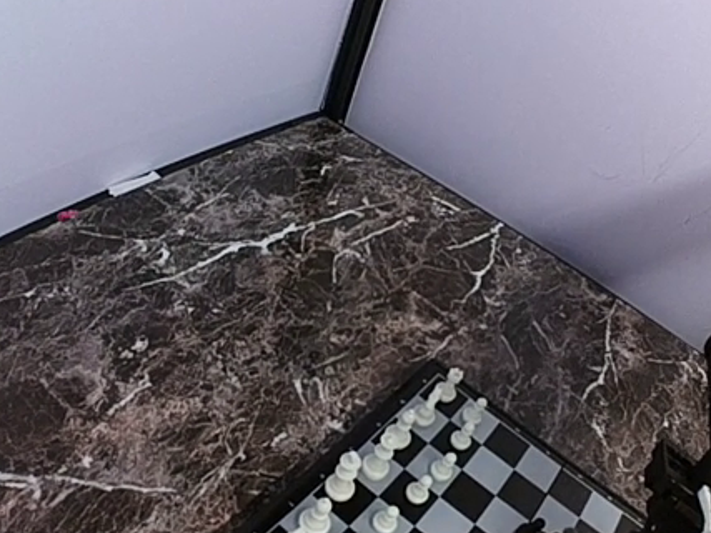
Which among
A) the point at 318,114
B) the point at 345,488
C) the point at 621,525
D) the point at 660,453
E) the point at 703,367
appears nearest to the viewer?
the point at 660,453

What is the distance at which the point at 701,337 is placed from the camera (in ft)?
2.20

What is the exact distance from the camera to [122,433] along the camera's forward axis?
0.36 metres

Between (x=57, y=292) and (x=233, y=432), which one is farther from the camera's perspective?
(x=57, y=292)

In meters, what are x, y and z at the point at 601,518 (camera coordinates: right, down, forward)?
(0.188, 0.195, 0.382)

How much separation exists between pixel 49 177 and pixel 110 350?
21.1 cm

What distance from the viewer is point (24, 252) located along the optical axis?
455 mm

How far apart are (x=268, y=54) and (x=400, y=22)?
0.667ft

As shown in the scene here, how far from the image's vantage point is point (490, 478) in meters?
0.39

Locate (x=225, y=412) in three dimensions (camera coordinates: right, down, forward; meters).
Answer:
(-0.095, 0.105, 0.399)

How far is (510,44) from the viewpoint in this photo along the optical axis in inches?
26.72

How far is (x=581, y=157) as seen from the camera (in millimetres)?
684

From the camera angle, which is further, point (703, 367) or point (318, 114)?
point (318, 114)

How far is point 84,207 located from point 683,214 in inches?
27.19

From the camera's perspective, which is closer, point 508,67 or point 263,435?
point 263,435

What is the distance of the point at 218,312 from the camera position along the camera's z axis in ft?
1.54

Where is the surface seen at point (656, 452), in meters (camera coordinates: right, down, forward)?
(0.188, 0.117, 0.312)

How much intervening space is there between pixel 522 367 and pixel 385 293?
5.78 inches

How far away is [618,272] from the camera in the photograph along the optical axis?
2.340 ft

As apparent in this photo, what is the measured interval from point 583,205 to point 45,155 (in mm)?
636

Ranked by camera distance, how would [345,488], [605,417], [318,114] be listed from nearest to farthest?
[345,488] → [605,417] → [318,114]

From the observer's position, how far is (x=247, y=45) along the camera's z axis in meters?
0.64

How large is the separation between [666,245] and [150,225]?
0.61 metres
